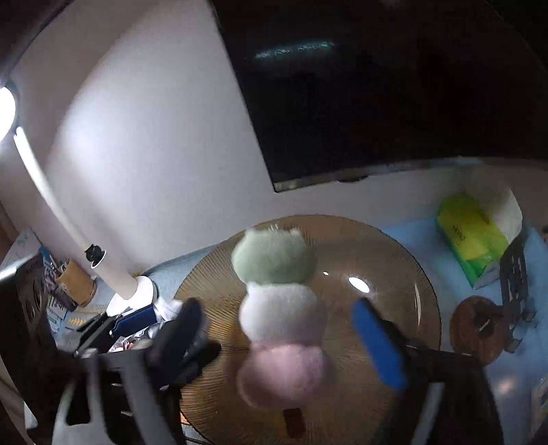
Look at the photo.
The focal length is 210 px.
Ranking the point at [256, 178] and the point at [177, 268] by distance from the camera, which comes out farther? The point at [177, 268]
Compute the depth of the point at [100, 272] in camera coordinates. 294 mm
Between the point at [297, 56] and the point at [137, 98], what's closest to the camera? The point at [297, 56]
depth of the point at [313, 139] 143 mm
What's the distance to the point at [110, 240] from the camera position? 369 mm
